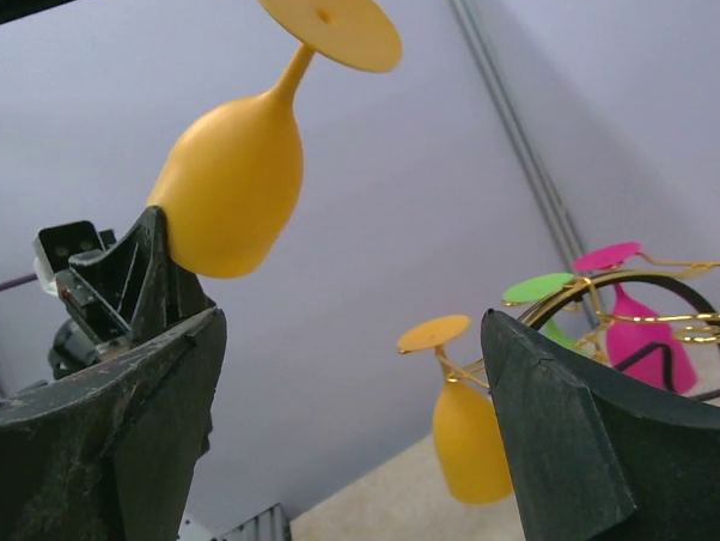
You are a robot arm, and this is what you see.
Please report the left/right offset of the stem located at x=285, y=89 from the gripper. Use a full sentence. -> Laterally, the stem located at x=285, y=89 lies away from the gripper tips by 37 millimeters to the left.
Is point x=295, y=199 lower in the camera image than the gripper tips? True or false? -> False.
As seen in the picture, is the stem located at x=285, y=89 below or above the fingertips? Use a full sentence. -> In the picture, the stem located at x=285, y=89 is above the fingertips.
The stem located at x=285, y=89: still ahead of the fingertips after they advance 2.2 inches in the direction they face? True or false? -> true
